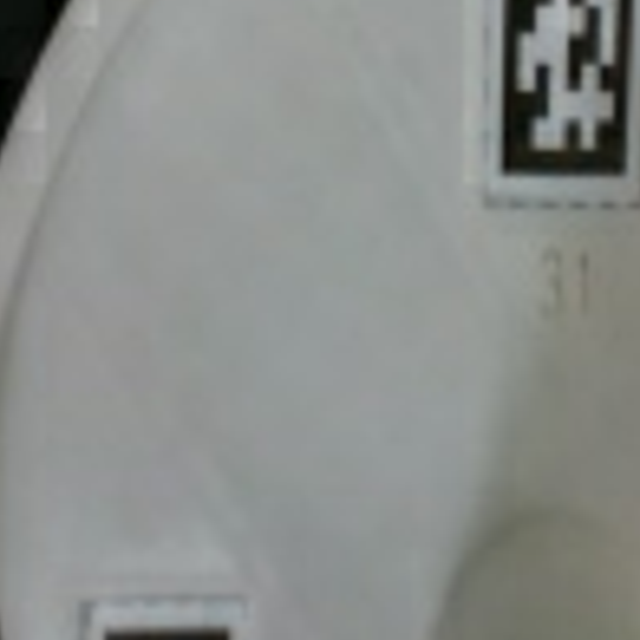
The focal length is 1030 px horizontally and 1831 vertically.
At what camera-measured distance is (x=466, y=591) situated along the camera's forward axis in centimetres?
16.8

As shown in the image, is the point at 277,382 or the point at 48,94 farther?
the point at 277,382

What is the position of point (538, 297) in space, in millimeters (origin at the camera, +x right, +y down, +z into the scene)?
(35, -2, 163)

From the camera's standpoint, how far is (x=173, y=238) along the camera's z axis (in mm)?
160

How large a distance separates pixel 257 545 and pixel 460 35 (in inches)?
2.22

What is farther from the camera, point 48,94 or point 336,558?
point 336,558

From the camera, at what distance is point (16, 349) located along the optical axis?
0.161 m

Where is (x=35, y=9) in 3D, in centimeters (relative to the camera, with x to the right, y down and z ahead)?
(-4.3, -2.7, 15.8)

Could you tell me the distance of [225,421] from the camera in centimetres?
16.6

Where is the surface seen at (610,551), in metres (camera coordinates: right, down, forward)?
(0.047, 0.021, 0.167)

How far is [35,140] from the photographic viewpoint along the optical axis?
14.5 centimetres

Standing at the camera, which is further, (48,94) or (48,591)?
(48,591)

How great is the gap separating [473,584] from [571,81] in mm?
48

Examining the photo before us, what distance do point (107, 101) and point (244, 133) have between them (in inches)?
0.81

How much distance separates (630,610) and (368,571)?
0.135ft

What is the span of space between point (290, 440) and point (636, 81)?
0.063 meters

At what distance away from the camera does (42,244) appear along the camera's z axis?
6.28 inches

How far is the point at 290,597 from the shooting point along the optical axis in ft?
0.561

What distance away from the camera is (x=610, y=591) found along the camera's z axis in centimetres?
16.0

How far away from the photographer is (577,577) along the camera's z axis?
0.161 meters

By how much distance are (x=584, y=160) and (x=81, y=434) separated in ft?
0.271
